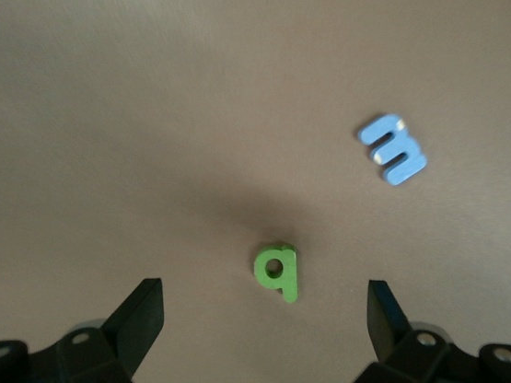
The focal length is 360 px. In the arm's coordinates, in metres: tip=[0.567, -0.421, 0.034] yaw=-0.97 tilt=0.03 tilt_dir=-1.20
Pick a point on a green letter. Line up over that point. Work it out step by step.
Green letter: pixel (283, 281)
Going straight down, the gripper lands at: (267, 270)
Error right in the image ≈ 0.008 m
Error up in the image ≈ -0.006 m
Image right, in the arm's axes = (cos(yaw), sin(yaw)) = (cos(-0.97), sin(-0.97)) = (0.565, -0.825)
Image up, in the arm's axes = (-sin(yaw), cos(yaw)) = (0.825, 0.565)
Move = error right × image right + error up × image up = 0.008 × (0.565, -0.825) + (-0.006) × (0.825, 0.565) = (0.000, -0.010) m
Target = tip + move = (0.567, -0.421) + (0.000, -0.010) = (0.567, -0.431) m
Length of the move = √(0.000² + (-0.010)²) = 0.010 m
Lined up before moving (within 0.02 m)? 0.010 < 0.02, so yes
